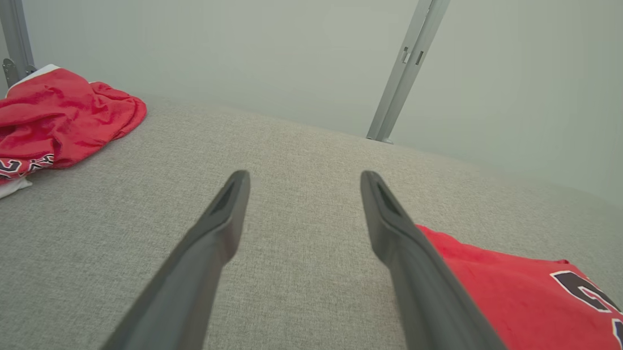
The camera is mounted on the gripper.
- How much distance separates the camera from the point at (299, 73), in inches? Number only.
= 25.2
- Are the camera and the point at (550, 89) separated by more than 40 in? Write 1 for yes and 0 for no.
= 0
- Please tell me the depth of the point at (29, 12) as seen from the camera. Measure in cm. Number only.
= 53.9
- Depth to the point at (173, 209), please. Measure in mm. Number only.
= 235
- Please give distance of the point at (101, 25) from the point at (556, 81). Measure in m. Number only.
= 1.074
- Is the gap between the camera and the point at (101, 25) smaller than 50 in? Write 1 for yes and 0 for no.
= 1
